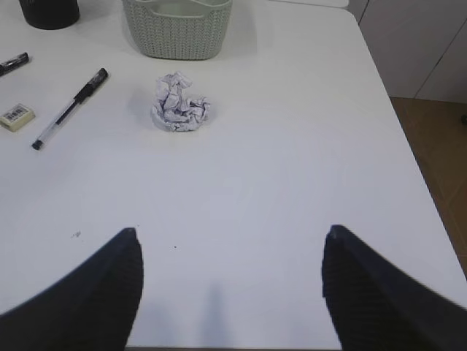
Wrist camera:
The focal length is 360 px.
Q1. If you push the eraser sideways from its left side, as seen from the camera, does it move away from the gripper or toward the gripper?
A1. toward the gripper

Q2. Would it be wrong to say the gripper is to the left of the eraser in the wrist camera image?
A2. yes

